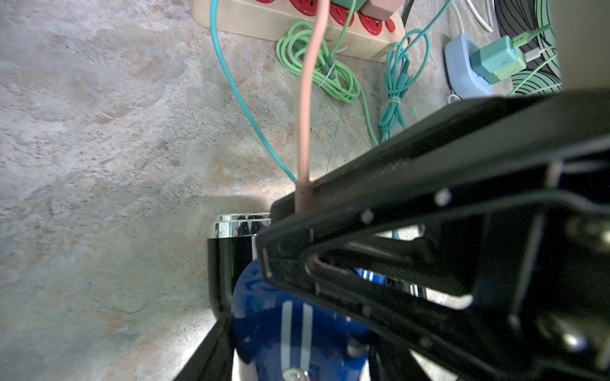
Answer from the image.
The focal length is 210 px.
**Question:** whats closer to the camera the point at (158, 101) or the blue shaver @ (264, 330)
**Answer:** The blue shaver @ (264, 330).

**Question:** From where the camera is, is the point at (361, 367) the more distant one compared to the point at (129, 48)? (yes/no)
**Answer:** No.

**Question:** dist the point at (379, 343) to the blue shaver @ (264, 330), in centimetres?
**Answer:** Approximately 3.7 cm.

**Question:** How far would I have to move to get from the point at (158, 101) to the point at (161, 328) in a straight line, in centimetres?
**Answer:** Approximately 14.1 cm.

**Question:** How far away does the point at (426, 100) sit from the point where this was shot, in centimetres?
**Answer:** Approximately 32.3 cm.

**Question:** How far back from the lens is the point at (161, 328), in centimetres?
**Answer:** Approximately 12.9 cm.

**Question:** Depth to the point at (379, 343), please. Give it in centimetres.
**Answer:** Approximately 6.8 cm.

